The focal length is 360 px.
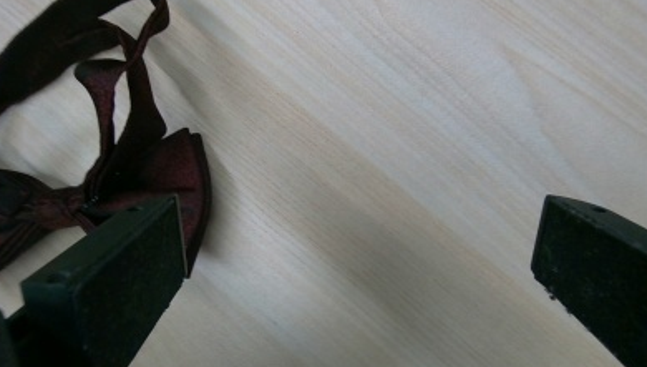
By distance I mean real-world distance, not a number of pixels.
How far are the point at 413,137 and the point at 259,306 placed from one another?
0.314ft

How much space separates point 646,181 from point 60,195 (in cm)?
23.5

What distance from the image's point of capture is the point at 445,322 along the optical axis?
0.145 m

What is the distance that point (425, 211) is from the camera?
146 mm

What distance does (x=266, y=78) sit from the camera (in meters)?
0.152

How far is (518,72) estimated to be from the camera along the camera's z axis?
14.2cm

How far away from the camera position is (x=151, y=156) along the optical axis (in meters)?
0.148

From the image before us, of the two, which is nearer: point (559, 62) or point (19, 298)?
point (559, 62)

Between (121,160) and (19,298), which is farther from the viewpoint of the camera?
(19,298)

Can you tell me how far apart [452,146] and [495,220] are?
0.034 meters

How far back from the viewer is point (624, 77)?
0.453ft

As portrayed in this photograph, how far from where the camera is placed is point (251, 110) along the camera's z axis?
0.153 m

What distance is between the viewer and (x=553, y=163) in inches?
5.54

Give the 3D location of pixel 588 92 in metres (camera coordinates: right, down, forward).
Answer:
(0.104, -0.036, 0.139)

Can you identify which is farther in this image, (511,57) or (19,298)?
(19,298)

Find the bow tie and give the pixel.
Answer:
(58, 211)

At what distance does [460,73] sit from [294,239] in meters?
0.096

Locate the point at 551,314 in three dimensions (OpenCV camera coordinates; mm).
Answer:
(90, 52, 141)
